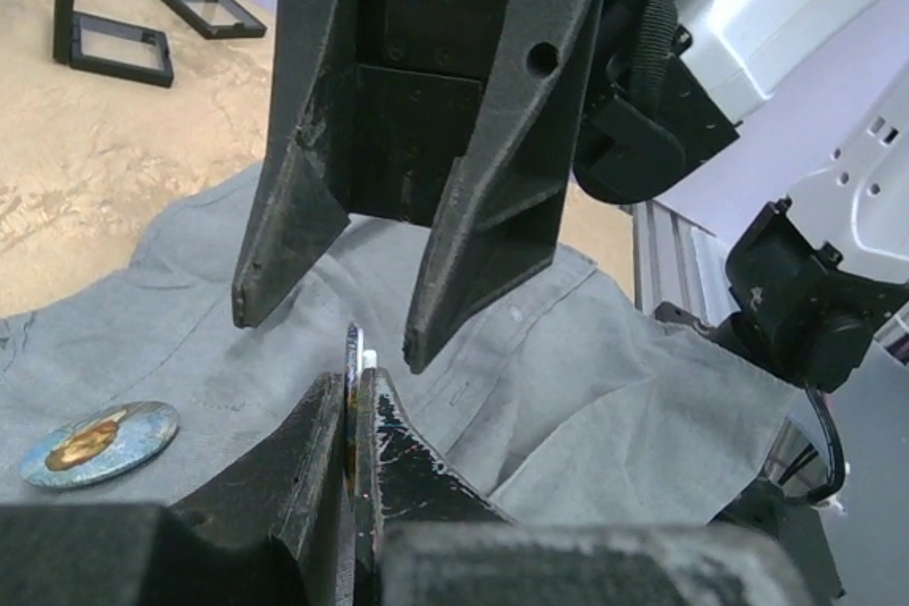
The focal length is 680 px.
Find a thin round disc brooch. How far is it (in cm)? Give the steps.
Position in the image: (102, 444)
Opposite edges: (24, 478), (176, 415)
Size in the image = sqrt((176 - 24)**2 + (478 - 415)**2) = 165 px
True size ~ 6.1 cm
Depth = focal length * true size / size in the image = 680 * 6.1 / 165 = 25.1 cm
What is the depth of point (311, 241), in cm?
19.0
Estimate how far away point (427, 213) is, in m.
0.221
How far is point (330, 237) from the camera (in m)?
0.205
